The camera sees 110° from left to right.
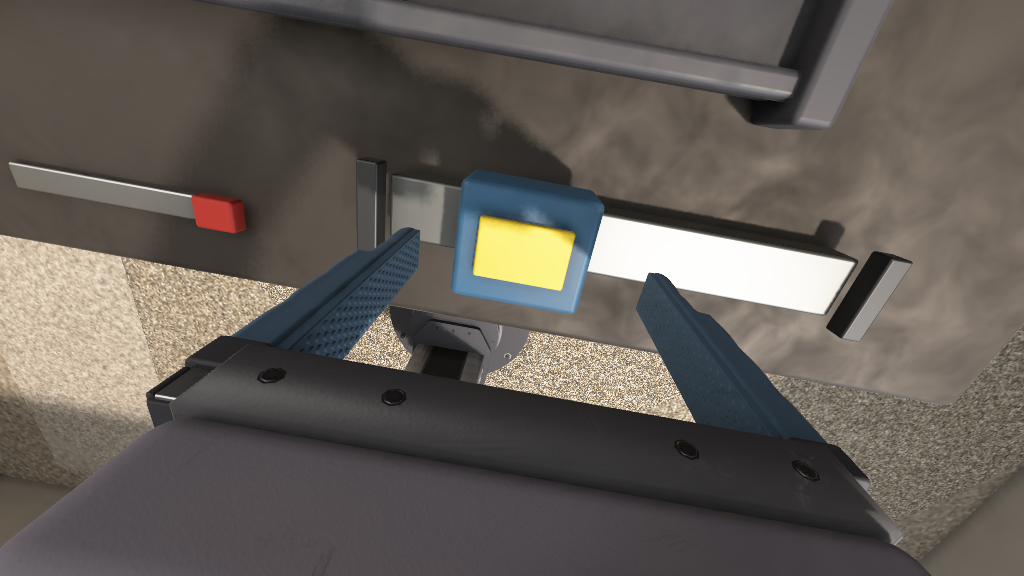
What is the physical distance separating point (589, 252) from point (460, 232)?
0.08m

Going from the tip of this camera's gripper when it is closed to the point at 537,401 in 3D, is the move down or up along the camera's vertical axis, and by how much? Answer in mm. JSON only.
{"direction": "down", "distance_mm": 34}

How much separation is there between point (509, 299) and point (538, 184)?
80 mm

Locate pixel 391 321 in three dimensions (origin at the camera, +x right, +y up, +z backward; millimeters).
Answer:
(-432, -120, -1303)

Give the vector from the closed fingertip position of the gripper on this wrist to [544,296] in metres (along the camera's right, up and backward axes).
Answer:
(0.011, -0.016, -0.040)

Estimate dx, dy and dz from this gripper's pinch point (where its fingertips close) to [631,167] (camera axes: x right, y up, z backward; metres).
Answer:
(0.084, 0.085, -0.079)

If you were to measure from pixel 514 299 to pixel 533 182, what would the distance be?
0.08m

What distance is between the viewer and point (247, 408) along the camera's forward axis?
0.206 feet

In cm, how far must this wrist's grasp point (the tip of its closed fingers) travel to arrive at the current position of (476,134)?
13.9

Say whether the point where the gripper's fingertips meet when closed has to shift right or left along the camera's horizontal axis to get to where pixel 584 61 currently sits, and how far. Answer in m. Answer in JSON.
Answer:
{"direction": "right", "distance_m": 0.034}

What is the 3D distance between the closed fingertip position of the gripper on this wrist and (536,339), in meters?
1.11

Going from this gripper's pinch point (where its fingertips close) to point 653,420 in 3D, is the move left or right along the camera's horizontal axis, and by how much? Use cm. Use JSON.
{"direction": "right", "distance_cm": 1.9}

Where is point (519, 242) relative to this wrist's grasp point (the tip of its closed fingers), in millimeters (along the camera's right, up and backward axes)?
(-6, 18, -19)

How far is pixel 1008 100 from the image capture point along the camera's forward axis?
0.25 metres

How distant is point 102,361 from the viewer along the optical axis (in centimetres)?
146.5

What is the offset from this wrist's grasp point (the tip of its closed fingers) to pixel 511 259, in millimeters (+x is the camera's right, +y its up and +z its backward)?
(-11, 8, -24)

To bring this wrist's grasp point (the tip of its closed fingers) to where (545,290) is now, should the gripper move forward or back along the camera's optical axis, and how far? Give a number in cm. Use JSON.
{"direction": "forward", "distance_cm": 3.8}

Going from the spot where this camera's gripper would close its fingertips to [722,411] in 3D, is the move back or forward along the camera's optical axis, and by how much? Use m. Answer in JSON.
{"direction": "back", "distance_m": 0.091}

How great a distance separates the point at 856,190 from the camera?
0.28 metres

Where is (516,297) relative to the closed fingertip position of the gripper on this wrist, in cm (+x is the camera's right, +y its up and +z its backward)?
(-0.8, -1.7, -4.1)
